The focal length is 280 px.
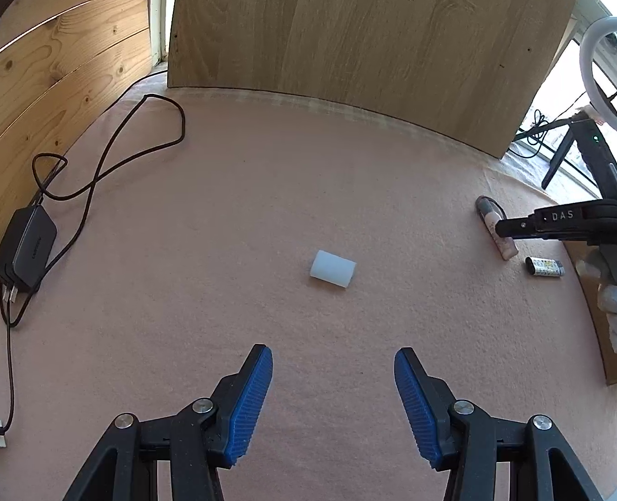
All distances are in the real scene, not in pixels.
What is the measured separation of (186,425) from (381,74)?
0.410m

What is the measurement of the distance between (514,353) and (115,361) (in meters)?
0.316

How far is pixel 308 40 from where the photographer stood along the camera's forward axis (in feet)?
0.963

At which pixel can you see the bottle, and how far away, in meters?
[509, 249], 0.243 meters

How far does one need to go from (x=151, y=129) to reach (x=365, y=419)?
35.3 centimetres

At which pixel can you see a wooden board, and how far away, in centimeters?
[355, 43], 29.3 centimeters

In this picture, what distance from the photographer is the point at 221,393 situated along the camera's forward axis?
81mm

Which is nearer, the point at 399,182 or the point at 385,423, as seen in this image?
the point at 385,423

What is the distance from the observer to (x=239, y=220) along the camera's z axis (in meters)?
0.218

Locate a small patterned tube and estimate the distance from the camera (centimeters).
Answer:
[544, 266], 24.5 centimeters

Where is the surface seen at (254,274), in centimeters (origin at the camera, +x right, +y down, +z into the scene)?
(-3.8, 1.6, 19.5)

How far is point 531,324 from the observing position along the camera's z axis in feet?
0.688

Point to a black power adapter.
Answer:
[25,249]

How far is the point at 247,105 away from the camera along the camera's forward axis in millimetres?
321

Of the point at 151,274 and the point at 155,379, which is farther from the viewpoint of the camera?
the point at 151,274

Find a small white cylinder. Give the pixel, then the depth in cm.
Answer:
[332, 269], 19.4 cm

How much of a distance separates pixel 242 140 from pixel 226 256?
142mm

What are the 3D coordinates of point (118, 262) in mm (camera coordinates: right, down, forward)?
(-147, 6, 181)

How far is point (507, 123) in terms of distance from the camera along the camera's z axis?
33.6cm

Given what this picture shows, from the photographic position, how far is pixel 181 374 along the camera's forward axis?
0.489 feet

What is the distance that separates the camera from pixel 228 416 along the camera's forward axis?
7.0cm

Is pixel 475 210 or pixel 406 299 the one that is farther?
pixel 475 210
